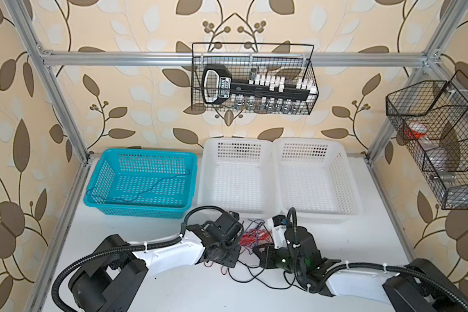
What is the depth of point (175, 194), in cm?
111.1
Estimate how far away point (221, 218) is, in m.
0.725
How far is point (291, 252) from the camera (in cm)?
72.4
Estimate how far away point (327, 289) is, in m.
0.659
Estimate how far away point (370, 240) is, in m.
0.978
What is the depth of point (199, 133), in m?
1.181
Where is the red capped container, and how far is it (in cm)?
(414, 130), 81.6 cm
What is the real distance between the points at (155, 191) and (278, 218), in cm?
48.5
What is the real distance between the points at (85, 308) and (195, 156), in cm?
68.9
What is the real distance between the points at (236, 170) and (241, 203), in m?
0.156
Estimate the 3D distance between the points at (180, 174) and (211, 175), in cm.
12.1
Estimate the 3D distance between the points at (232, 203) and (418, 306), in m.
0.671
